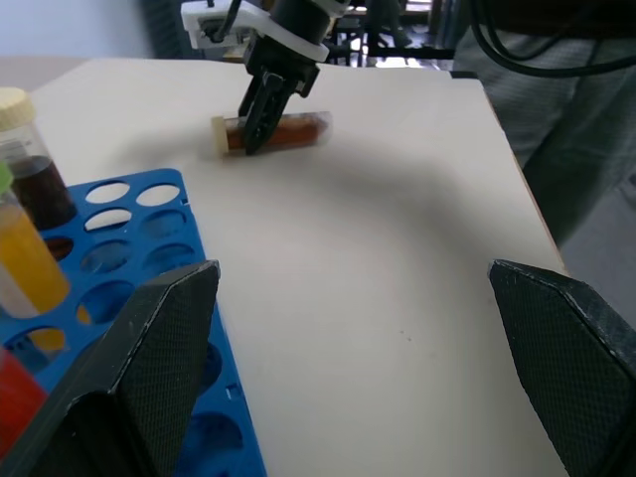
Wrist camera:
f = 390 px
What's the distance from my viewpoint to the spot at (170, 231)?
24.2 cm
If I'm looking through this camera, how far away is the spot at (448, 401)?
19.1 cm
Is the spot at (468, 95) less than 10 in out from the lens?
no
